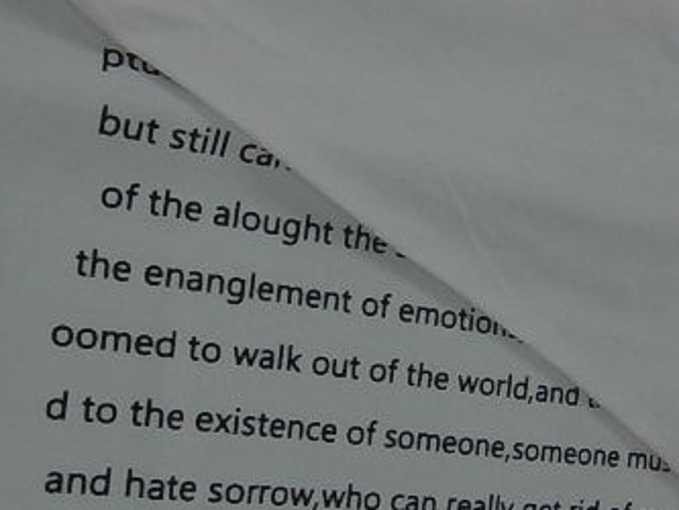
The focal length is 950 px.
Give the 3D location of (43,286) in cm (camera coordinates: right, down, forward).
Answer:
(-9.0, 1.0, 28.3)

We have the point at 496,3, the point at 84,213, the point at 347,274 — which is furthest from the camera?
the point at 496,3

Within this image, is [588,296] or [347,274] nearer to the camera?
[347,274]

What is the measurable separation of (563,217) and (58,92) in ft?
0.634

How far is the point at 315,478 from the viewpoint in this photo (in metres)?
0.323

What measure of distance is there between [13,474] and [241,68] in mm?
146

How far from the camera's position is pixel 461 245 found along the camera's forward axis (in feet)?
1.140

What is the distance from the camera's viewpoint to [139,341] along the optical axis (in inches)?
11.66

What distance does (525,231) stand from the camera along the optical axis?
14.16 inches

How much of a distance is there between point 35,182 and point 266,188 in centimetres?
7.5

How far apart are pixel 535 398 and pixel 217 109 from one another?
164 mm

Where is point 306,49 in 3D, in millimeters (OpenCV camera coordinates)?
(-11, -69, 320)

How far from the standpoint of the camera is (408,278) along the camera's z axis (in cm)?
34.1

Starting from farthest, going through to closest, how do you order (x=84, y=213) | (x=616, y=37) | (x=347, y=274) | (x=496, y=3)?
(x=616, y=37) → (x=496, y=3) → (x=347, y=274) → (x=84, y=213)

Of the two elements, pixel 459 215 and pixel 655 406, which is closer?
pixel 459 215

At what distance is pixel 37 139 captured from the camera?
28.1 cm

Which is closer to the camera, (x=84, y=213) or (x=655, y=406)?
(x=84, y=213)

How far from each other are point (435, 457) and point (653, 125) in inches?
6.35

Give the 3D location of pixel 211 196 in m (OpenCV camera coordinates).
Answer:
(-0.042, -0.019, 0.307)

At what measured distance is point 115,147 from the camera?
0.957 ft

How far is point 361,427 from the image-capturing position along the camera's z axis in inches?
13.06

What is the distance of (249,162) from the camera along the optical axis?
0.311 m
